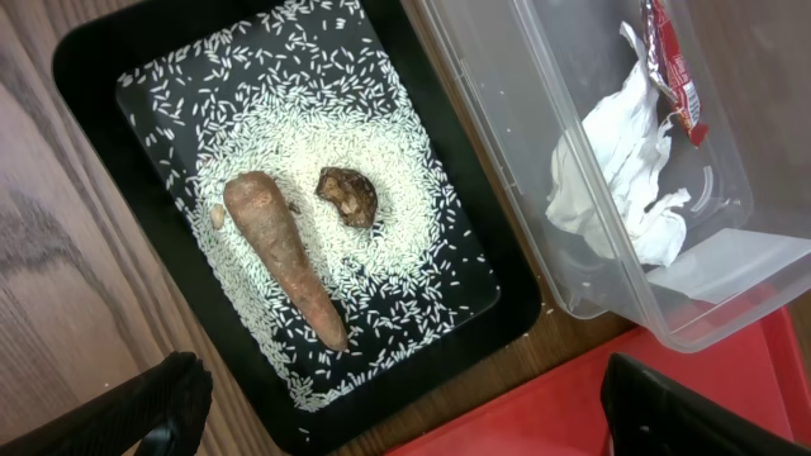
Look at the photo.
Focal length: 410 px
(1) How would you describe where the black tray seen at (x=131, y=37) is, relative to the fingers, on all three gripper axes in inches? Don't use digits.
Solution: six inches to the left, three inches up and seven inches forward
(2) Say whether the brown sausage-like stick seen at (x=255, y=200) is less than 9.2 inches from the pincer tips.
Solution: yes
